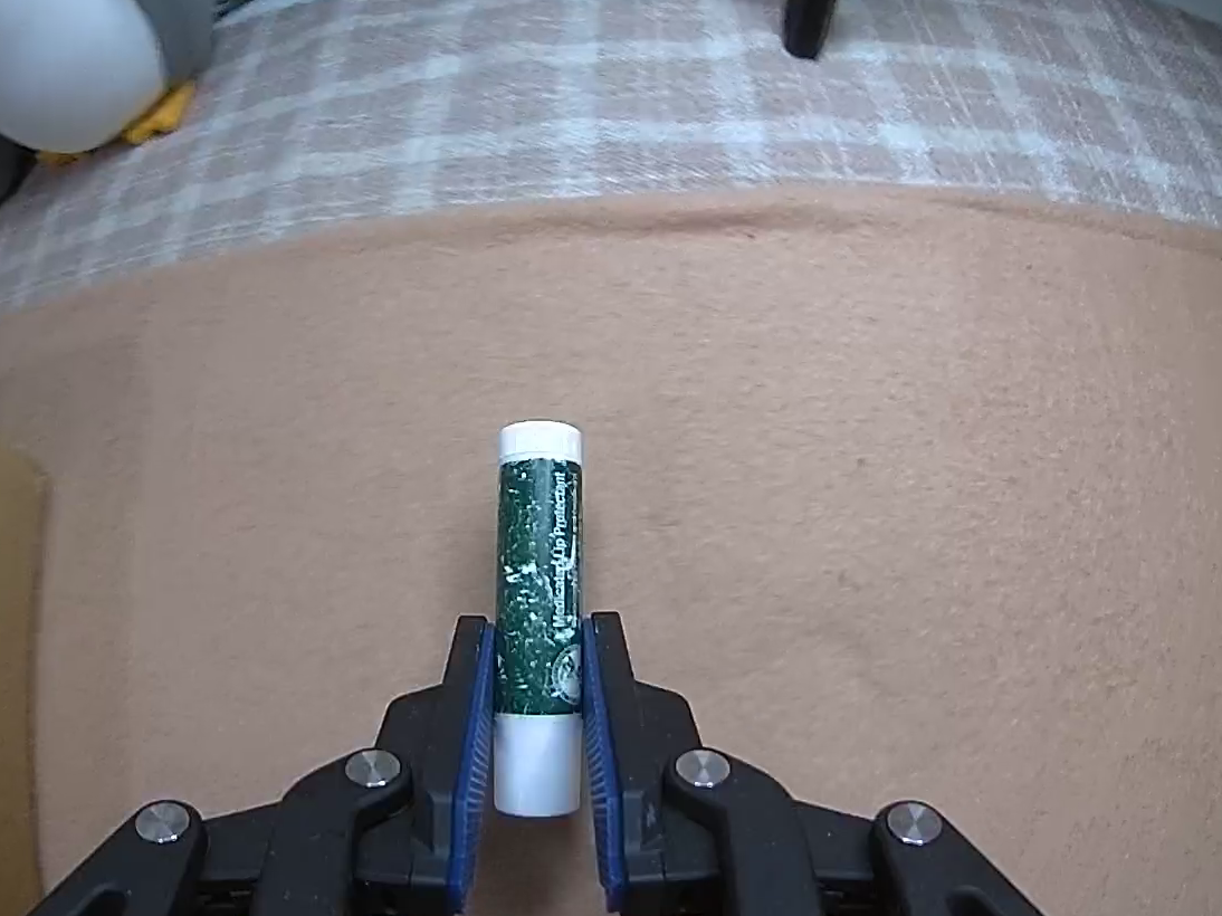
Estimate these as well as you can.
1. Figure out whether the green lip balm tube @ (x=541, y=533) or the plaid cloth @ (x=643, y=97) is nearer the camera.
green lip balm tube
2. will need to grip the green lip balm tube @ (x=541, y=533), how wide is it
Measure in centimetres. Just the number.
1.5
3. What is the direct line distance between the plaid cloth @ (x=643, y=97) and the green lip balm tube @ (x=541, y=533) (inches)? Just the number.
5.6
